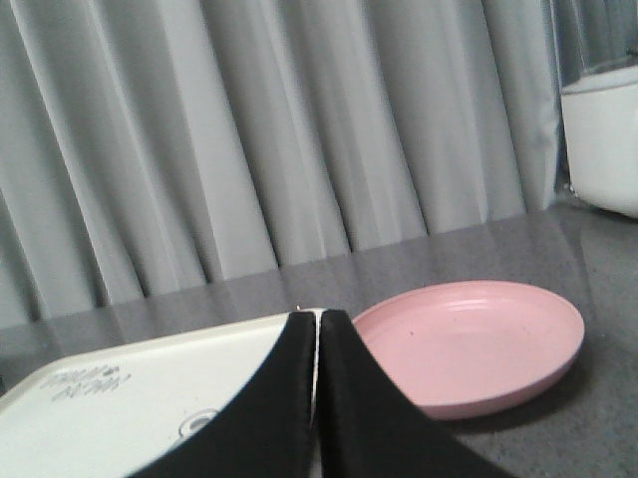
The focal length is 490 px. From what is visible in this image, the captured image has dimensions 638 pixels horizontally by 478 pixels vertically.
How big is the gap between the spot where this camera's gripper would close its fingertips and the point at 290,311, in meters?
0.517

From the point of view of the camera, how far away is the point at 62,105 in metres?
0.813

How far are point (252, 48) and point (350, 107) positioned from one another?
0.588 feet

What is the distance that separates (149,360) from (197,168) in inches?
13.87

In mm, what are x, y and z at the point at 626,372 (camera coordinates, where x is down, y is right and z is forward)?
(103, 213, 344)

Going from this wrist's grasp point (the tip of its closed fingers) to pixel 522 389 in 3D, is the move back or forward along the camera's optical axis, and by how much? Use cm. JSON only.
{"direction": "forward", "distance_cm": 19.3}

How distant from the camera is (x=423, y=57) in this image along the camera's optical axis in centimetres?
76.2

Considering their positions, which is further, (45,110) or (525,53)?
(45,110)

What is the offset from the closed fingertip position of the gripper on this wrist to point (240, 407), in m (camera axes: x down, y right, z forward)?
(-0.002, -0.012, -0.045)

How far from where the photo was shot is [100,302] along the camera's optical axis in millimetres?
911

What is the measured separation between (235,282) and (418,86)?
435 millimetres

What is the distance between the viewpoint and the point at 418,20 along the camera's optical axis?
0.749m

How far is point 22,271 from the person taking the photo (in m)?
0.921

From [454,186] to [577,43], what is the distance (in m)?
0.261

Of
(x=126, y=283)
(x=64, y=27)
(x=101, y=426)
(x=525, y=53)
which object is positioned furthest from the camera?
(x=126, y=283)

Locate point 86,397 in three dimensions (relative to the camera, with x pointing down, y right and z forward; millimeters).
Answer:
(184, -244, 525)

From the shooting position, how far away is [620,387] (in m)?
0.331

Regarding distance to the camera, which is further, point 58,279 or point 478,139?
point 58,279

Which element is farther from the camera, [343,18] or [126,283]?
[126,283]

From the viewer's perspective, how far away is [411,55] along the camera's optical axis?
0.763 meters

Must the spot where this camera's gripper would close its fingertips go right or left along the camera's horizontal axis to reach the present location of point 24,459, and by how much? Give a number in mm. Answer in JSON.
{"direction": "left", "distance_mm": 256}

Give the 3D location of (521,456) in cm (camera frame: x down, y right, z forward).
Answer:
(13.8, 12.1, 29.5)

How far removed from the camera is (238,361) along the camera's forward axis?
0.508m

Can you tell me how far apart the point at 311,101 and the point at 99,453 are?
557mm

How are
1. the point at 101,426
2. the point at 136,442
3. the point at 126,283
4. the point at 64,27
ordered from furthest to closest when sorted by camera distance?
the point at 126,283 > the point at 64,27 > the point at 101,426 > the point at 136,442

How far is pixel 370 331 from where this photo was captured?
0.474 metres
